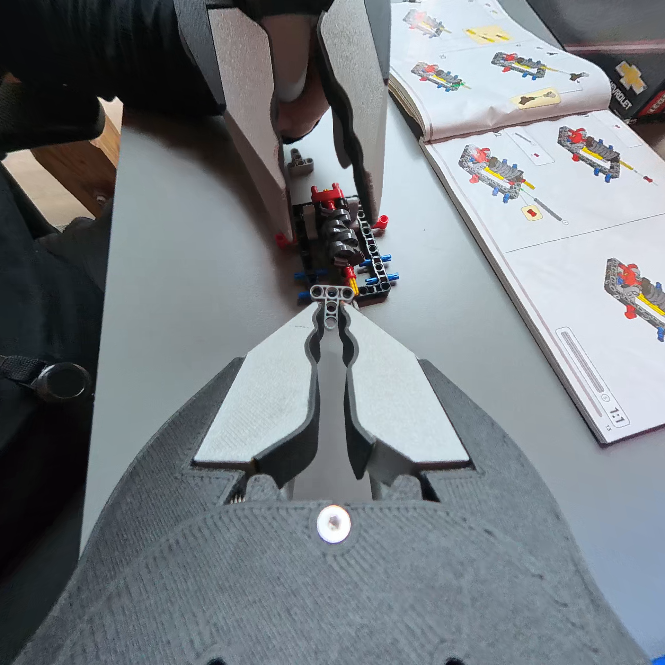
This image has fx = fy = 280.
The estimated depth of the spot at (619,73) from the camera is 26.8 centimeters.
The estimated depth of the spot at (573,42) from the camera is 30.8 centimeters.
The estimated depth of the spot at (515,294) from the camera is 19.5 centimeters.
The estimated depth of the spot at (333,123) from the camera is 17.8 centimeters.
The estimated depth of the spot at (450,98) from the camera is 25.5 centimeters.
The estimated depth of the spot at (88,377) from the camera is 22.2 centimeters.
